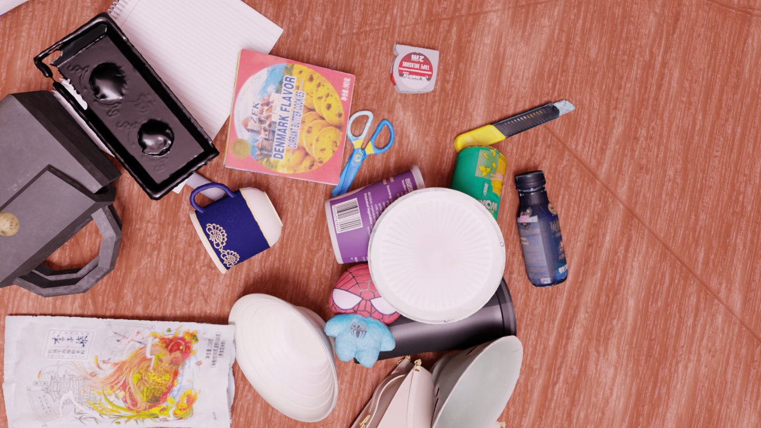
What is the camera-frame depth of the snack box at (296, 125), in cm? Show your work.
Opposite edges: (298, 61), (279, 176)
True size across the view: about 14.5 cm
Size in pixels = sqrt((298 - 279)^2 + (176 - 61)^2) = 117 px
Focal length: about 550 px
Distance = focal length * true size / size in pixels = 550 * 14.5 / 117 = 68.2 cm
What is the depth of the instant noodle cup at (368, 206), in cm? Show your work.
Opposite edges: (327, 225), (424, 186)
True size across the view: about 13.4 cm
Size in pixels = sqrt((424 - 327)^2 + (225 - 186)^2) = 105 px
Distance = focal length * true size / size in pixels = 550 * 13.4 / 105 = 70.2 cm
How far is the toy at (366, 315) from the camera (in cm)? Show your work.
Opposite edges: (365, 263), (365, 367)
True size across the view: about 12.3 cm
Size in pixels = 367 - 263 = 104 px
Distance = focal length * true size / size in pixels = 550 * 12.3 / 104 = 65.0 cm
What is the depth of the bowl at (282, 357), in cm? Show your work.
Opposite edges: (282, 300), (283, 414)
True size across the view: about 14.3 cm
Size in pixels = sqrt((283 - 282)^2 + (414 - 300)^2) = 114 px
Distance = focal length * true size / size in pixels = 550 * 14.3 / 114 = 69.0 cm
